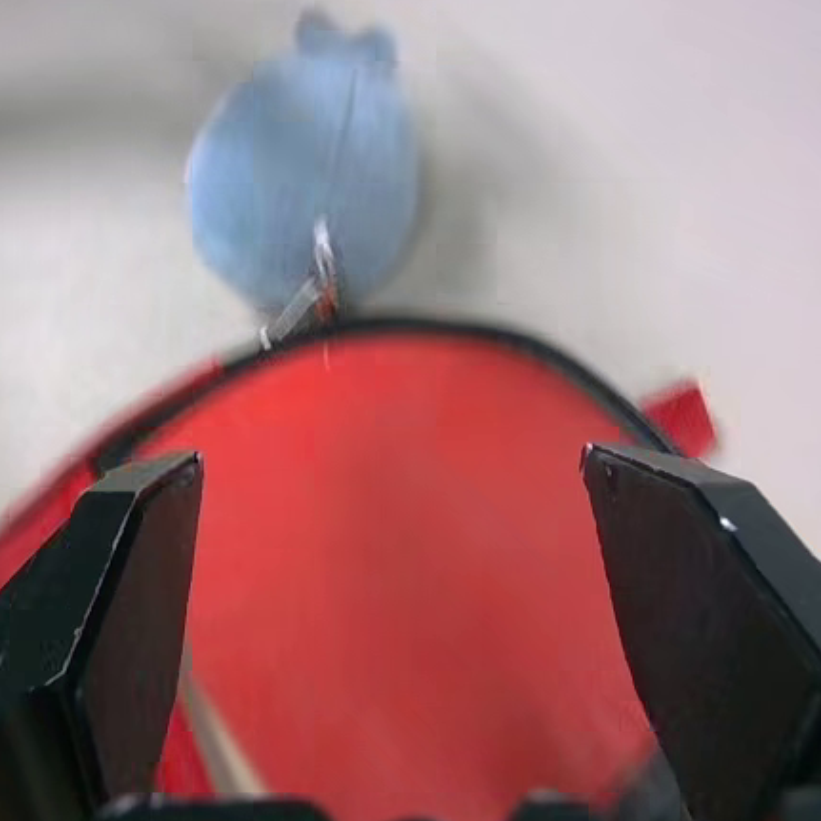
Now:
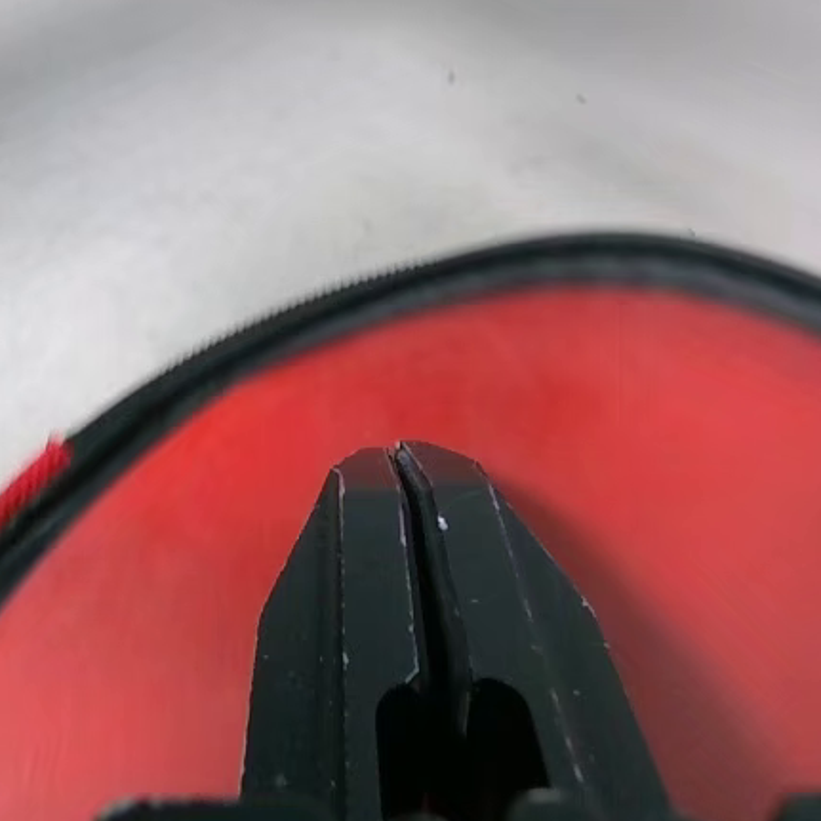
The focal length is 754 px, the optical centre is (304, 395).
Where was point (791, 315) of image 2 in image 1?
[599, 416]
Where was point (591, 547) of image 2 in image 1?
[438, 487]
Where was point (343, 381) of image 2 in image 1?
[354, 383]
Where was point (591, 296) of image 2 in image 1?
[497, 377]
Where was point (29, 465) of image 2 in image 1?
[193, 380]
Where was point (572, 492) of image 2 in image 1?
[443, 464]
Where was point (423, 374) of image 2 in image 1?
[394, 390]
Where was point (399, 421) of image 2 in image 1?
[373, 409]
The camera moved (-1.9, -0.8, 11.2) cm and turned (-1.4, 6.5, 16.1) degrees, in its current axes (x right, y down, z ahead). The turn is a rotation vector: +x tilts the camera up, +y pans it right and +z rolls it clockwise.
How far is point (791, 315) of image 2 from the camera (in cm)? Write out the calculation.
Same point in image 1: (599, 416)
Lens distortion: small
Corrected for the turn = (599, 416) rotated by (1.4, -6.5, -16.1) degrees = (497, 329)
Shift in x = 497 - 791 = -294 px
Pixels from centre = 497 - 304 = 193 px
Depth = (focal length × move right - pixels from centre × move ahead) / shift = (754 × (-1.9) - 193 × 11.2) / (-294) = (-1432.6 - 2161.6) / (-294) = -3594.2 / (-294) = 12.2 cm
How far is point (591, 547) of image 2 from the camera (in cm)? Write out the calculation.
Same point in image 1: (438, 487)
Lens distortion: small
Corrected for the turn = (438, 487) rotated by (1.4, -6.5, -16.1) degrees = (369, 439)
Shift in x = 369 - 591 = -222 px
Pixels from centre = 369 - 304 = 65 px
Depth = (focal length × move right - pixels from centre × move ahead) / shift = (754 × (-1.9) - 65 × 11.2) / (-222) = (-1432.6 - 728) / (-222) = -2160.6 / (-222) = 9.7 cm
